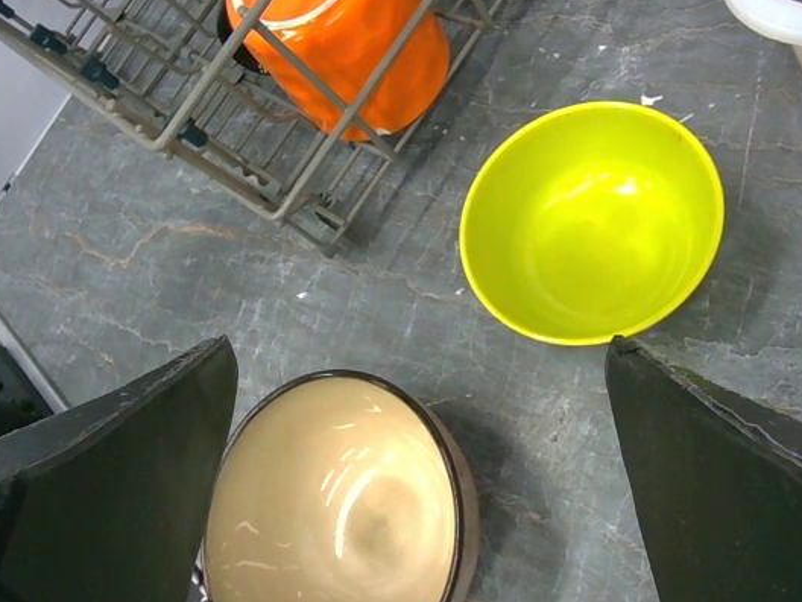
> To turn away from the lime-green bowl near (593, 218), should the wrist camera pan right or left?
left
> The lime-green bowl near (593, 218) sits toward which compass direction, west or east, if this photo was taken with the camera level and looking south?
west
